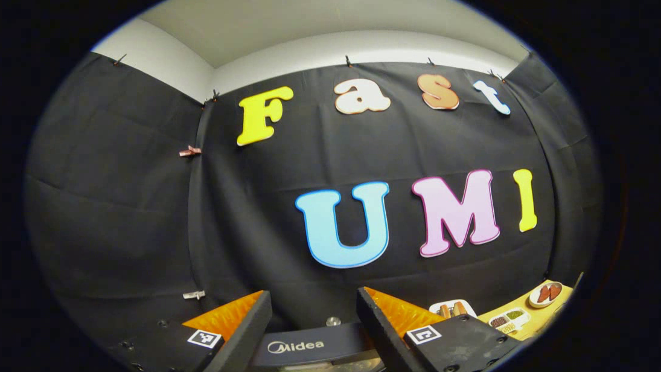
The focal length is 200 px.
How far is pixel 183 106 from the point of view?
74.4 centimetres

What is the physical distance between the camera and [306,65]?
92.1 cm

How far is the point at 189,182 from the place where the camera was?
2.412 ft

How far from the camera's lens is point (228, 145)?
0.816 m

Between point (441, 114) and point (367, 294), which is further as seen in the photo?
point (441, 114)

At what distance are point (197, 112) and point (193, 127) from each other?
13.8 centimetres

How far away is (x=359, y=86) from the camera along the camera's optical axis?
0.783 metres

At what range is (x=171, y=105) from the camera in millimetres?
656

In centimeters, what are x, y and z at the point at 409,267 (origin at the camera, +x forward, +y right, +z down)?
(53.4, 26.3, 29.0)

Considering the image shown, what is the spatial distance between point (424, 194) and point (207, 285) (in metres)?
0.939

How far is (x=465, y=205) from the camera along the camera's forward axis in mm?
558

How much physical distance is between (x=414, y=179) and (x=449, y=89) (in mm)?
552

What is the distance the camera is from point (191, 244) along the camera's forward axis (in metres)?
0.632

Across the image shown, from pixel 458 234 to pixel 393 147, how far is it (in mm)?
422

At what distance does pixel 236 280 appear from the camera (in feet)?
1.948

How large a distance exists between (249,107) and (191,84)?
638 mm

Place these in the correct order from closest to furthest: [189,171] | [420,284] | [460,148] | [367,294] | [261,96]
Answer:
[367,294]
[420,284]
[460,148]
[189,171]
[261,96]

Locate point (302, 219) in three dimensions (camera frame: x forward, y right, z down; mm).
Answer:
(648, -97, 131)

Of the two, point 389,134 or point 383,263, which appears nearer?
point 383,263

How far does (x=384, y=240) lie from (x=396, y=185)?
21.0cm

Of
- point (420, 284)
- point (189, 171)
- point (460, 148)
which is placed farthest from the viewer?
point (189, 171)

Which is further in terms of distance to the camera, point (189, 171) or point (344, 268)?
point (189, 171)

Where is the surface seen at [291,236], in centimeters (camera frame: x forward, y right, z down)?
(63.3, -13.4, 19.7)
